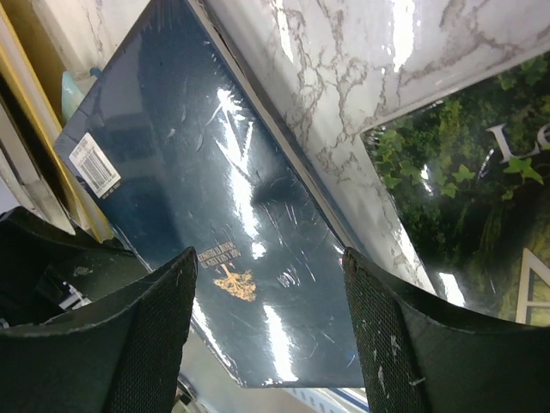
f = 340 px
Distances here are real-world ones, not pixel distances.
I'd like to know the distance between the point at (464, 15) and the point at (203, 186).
Approximately 4.8 in.

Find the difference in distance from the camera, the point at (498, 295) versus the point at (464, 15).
0.8 in farther.

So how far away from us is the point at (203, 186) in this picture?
Roughly 6.5 in.

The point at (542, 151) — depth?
That's 3.3 in.

